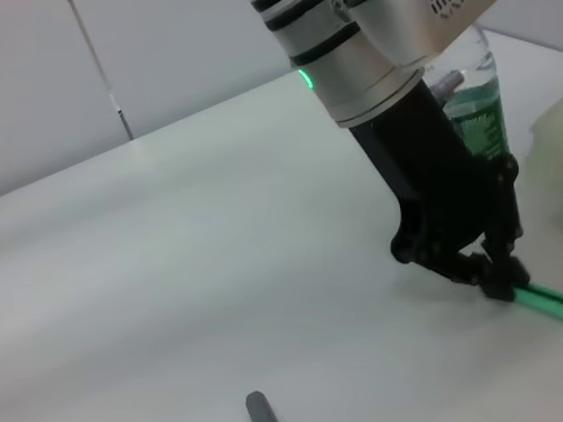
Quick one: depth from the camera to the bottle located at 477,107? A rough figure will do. Around 53 cm.
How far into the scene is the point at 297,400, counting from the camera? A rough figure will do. Around 47 cm.
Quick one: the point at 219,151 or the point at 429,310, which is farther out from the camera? The point at 219,151.
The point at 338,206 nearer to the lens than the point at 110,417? No.
